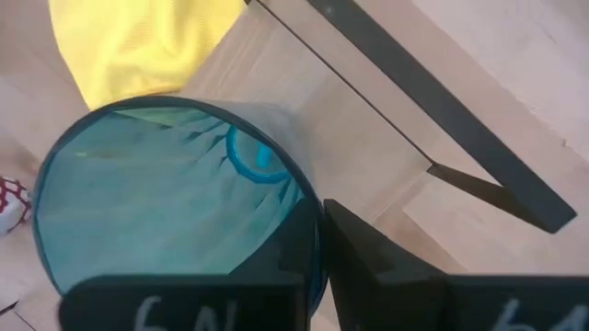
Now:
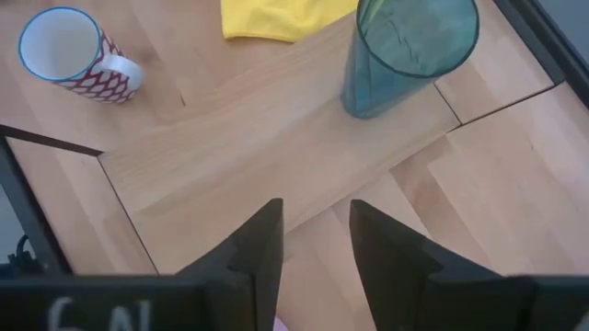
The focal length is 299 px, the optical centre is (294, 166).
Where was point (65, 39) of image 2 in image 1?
out of view
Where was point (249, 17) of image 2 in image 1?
[108, 79]
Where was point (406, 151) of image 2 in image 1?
hidden
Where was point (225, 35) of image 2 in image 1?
[91, 109]
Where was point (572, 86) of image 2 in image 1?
out of view
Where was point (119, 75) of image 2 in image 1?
out of view
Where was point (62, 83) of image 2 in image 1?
out of view
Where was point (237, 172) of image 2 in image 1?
hidden
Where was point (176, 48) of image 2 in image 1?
[50, 142]
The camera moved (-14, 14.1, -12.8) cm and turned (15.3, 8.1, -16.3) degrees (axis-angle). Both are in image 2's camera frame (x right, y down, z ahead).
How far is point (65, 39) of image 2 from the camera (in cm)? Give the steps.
In image 1: out of view, so can't triangulate
Depth ~ 31.3 cm
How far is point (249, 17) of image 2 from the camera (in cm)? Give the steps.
In image 1: (108, 79)
Lens distortion: small
Without the rotation = (108, 79) rotated by (-15.3, -8.1, 16.3) degrees = (82, 101)
Shift in x = 82 - 249 = -167 px
Pixels from centre = 82 - 294 = -212 px
Depth = (focal length * move right - pixels from centre * move ahead) / shift = (299 * (-14) - (-212) * (-12.8)) / (-167) = (-4186 - 2713.6) / (-167) = -6899.6 / (-167) = 41.3 cm
